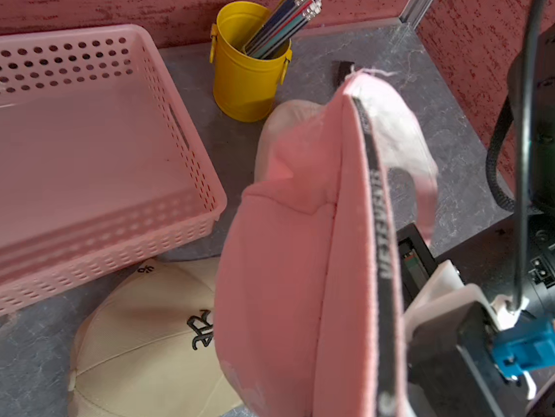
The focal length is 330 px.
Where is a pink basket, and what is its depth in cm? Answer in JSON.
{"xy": [35, 173], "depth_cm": 39.1}
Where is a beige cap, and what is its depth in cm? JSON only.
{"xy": [149, 386], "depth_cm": 29.4}
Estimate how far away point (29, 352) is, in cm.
34.3
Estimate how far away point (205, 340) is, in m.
0.34
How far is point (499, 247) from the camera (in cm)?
18.2
